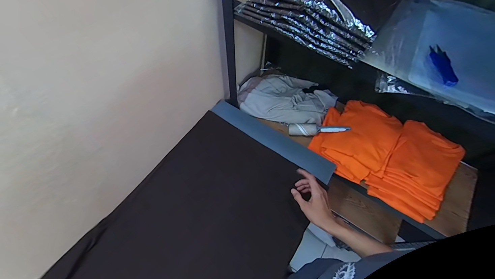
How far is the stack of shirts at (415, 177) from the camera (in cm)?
72.9
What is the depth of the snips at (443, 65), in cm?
39.6
